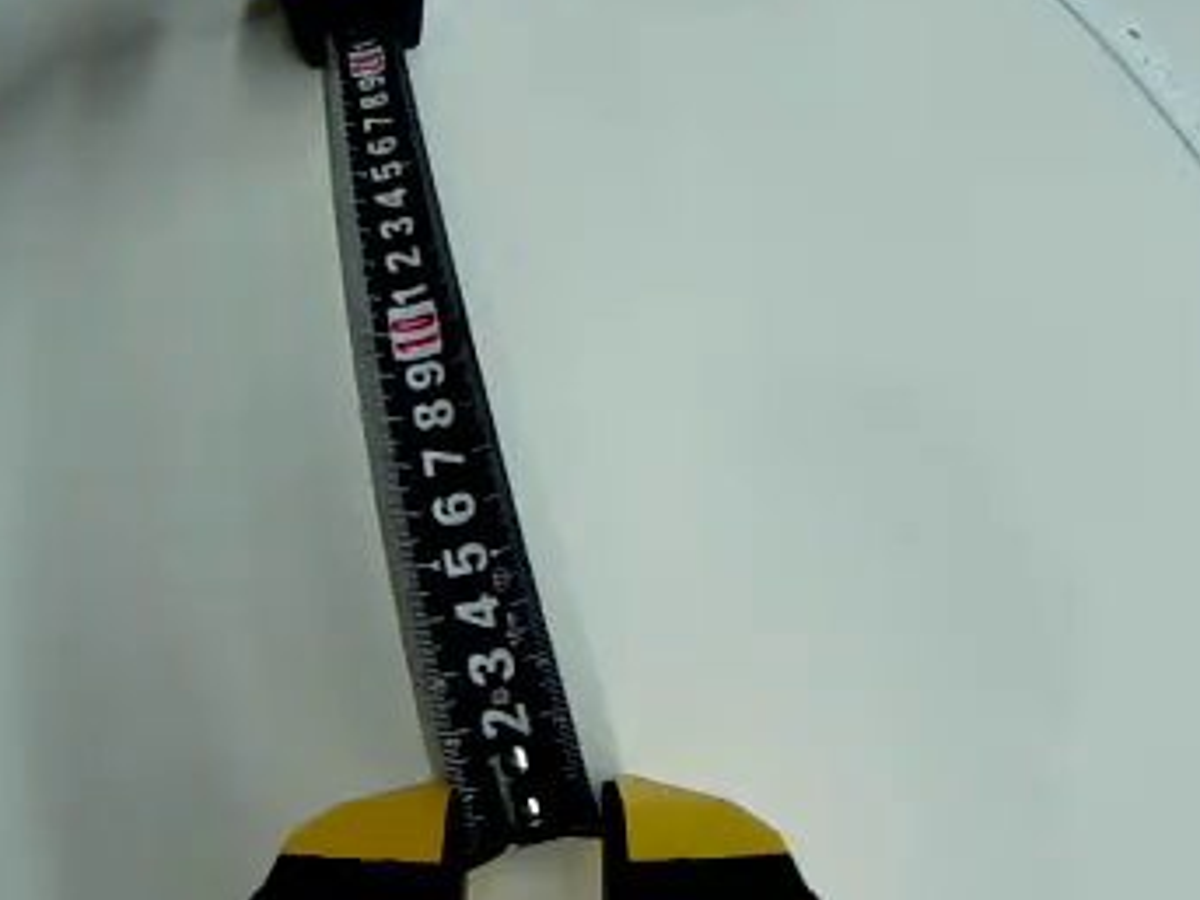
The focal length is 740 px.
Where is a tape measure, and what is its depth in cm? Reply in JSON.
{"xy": [477, 646], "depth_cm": 11.7}
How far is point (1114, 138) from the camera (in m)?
0.212
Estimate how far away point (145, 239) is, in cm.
18.2
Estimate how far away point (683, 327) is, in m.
0.169
